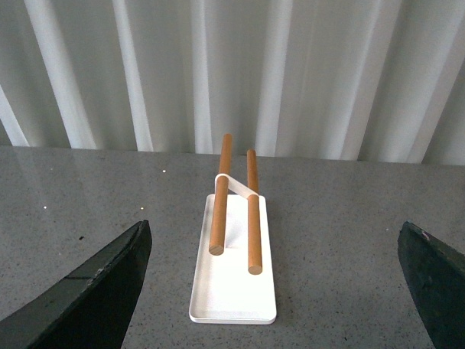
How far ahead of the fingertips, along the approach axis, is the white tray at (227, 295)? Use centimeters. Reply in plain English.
The forward distance from the fingertips along the gripper's pointing direction to the white tray at (227, 295) is 18.1 centimeters.
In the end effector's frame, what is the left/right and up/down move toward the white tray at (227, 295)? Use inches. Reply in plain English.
The alignment correction needed for the white tray at (227, 295) in the gripper frame is 1.2 inches to the left and 10.5 inches down.
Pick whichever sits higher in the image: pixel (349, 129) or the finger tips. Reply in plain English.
Pixel (349, 129) is higher in the image.
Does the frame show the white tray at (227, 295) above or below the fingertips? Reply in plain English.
The white tray at (227, 295) appears below the fingertips in the frame.
